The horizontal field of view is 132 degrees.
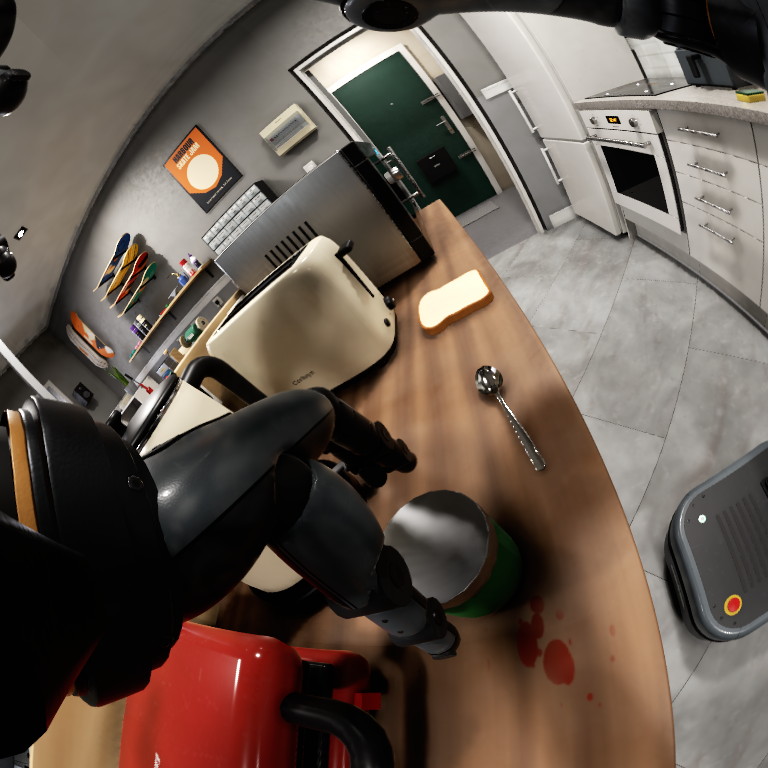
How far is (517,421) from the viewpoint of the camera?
0.896 feet

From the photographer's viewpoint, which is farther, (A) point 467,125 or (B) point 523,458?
(A) point 467,125

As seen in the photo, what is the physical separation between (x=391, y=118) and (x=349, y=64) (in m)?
0.827

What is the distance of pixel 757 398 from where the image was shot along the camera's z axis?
646 millimetres

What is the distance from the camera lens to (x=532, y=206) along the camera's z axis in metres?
2.079

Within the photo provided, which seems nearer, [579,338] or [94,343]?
[579,338]

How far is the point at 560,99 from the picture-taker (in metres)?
1.128

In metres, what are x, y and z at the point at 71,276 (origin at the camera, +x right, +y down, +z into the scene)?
(-3.373, -1.160, 2.339)

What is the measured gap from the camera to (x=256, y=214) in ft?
6.621

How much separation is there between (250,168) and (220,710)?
266.6 cm

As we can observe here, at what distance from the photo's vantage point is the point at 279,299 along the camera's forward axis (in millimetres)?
406

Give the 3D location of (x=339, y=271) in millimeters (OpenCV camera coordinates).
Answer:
(-60, -151, 428)

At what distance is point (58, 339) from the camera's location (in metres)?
2.860

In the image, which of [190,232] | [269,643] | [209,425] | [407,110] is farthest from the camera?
[407,110]

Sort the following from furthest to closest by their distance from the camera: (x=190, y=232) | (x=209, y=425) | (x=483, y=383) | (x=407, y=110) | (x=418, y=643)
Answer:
(x=407, y=110)
(x=190, y=232)
(x=483, y=383)
(x=418, y=643)
(x=209, y=425)

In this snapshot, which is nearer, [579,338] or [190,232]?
[579,338]

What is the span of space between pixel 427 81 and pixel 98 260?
151.48 inches

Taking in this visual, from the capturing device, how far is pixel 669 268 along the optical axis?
1238 mm

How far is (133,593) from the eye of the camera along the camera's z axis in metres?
0.033

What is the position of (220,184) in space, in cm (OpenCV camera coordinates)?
(-122.1, -149.0, 197.5)

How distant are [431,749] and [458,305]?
1.588 feet

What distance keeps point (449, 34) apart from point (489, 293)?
7.623ft

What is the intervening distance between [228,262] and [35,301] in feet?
12.151
